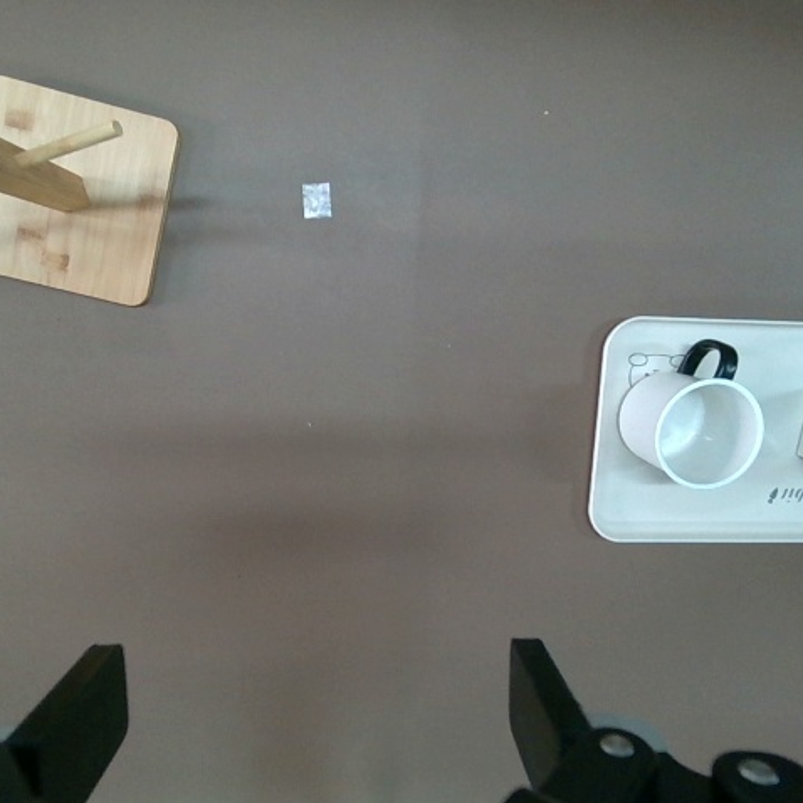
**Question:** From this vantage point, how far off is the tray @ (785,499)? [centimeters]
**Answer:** 65.0 cm.

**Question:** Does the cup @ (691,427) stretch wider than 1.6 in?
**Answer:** Yes.

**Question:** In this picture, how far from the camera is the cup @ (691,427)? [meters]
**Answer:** Maybe 0.630 m.

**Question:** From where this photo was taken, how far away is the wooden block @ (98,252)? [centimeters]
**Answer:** Somewhere near 56.2 cm.

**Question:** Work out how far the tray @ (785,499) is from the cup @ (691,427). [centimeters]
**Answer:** It's about 13.1 cm.

